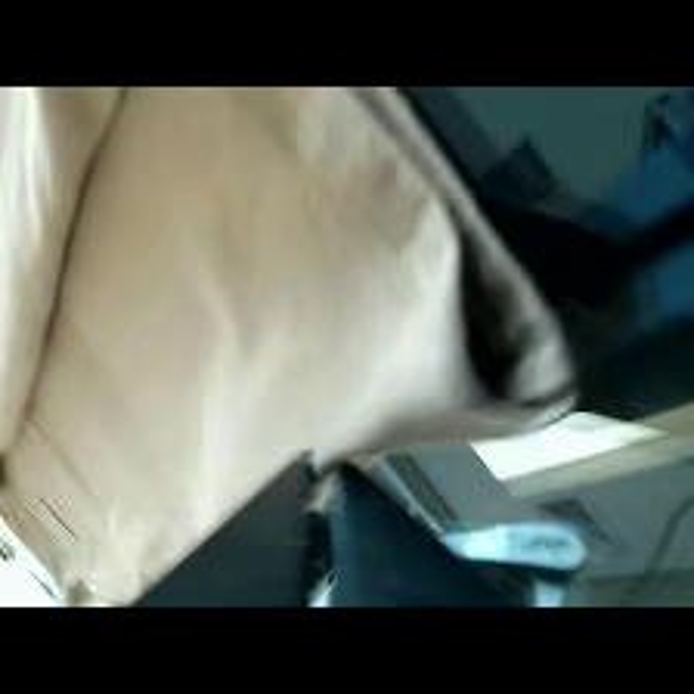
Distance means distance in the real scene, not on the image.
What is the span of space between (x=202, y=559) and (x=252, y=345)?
8.8cm

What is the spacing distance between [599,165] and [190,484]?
20.3 cm

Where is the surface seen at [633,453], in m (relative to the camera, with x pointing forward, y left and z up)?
(0.123, -0.057, -0.012)

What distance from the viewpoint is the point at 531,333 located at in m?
0.124

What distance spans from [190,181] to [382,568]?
10.7 centimetres

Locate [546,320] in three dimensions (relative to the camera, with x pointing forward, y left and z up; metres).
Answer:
(0.121, -0.042, 0.011)

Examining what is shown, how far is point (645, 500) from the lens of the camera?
0.126 m

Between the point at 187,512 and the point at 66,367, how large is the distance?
8.1 centimetres

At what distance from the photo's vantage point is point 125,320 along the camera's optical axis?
23.9cm

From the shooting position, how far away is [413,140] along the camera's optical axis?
0.121m

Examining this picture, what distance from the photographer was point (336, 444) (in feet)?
0.597

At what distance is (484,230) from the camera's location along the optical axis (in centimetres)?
12.0

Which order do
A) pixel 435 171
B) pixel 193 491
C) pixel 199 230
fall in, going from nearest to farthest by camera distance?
1. pixel 435 171
2. pixel 199 230
3. pixel 193 491

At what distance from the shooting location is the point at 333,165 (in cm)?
13.7

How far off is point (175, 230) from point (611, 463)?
0.121 meters

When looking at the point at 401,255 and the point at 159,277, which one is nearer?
the point at 401,255

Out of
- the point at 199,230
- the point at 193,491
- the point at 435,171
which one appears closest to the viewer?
the point at 435,171

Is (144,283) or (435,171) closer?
(435,171)

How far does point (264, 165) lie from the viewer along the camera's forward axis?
150 millimetres

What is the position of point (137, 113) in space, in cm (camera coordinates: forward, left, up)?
(17.2, 4.0, 6.6)

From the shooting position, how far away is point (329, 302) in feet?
0.519

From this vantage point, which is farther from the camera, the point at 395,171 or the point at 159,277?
the point at 159,277
